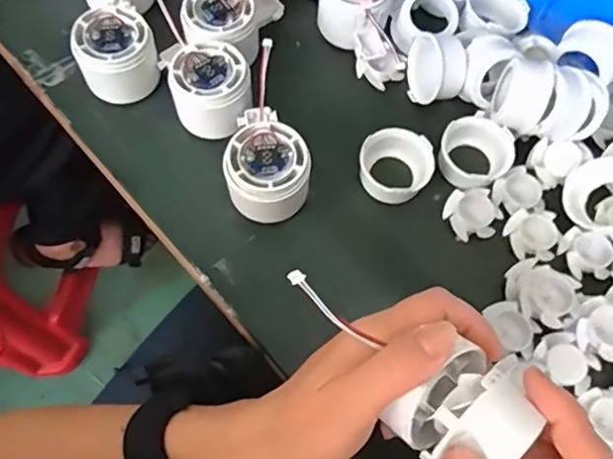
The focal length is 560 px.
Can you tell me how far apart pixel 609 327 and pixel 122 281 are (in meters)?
0.90

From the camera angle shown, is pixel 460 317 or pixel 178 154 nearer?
pixel 460 317

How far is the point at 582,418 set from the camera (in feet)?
0.74

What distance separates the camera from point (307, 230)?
0.42m

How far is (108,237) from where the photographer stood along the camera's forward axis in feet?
3.00

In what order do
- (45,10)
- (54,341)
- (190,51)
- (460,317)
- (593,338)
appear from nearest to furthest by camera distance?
(460,317) < (593,338) < (190,51) < (45,10) < (54,341)

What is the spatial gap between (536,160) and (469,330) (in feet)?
0.72

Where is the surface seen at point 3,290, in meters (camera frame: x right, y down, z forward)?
(-0.443, 0.089, 0.817)

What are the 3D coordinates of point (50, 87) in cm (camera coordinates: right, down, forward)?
(-20.4, -11.3, 44.5)

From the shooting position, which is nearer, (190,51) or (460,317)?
(460,317)

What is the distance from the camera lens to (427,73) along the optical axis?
44.5cm

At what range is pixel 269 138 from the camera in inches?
15.16

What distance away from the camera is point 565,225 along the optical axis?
41.4 centimetres

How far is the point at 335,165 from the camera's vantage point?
435mm

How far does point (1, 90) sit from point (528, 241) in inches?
21.36

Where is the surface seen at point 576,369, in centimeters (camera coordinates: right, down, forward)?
(18.0, 9.3, 37.3)

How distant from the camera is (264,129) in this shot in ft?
1.27

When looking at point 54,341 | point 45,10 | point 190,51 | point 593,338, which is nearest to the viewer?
point 593,338

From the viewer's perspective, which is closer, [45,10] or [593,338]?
[593,338]

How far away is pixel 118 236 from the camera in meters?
0.93

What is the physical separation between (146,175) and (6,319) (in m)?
0.58

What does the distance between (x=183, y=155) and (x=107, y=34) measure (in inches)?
4.06

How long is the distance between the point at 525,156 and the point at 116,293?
0.87 metres
